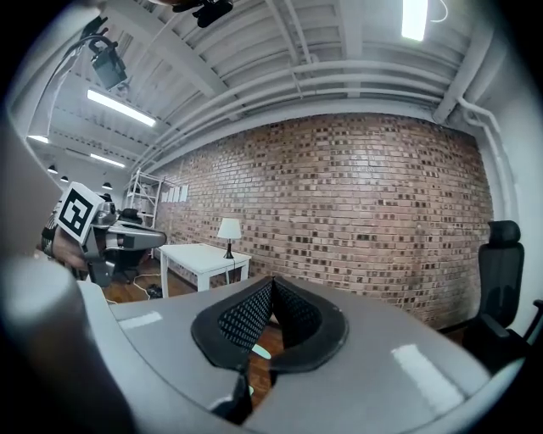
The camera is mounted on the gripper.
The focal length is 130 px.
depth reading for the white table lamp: 1.052 metres
